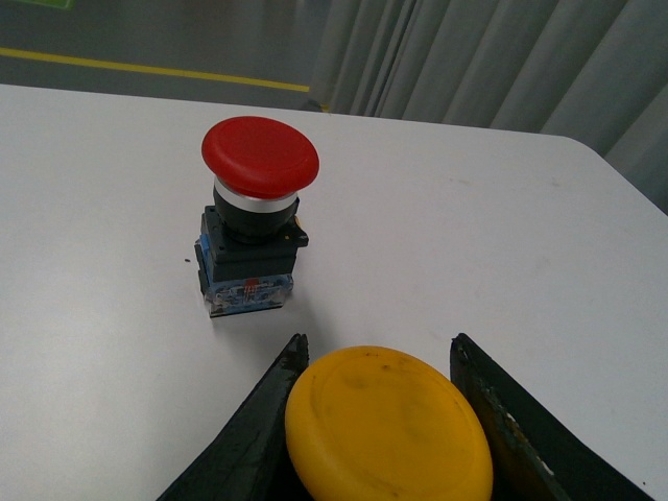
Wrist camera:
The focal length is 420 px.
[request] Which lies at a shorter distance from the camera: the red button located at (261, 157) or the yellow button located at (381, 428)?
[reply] the yellow button
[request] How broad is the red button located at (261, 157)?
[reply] 1.4 inches
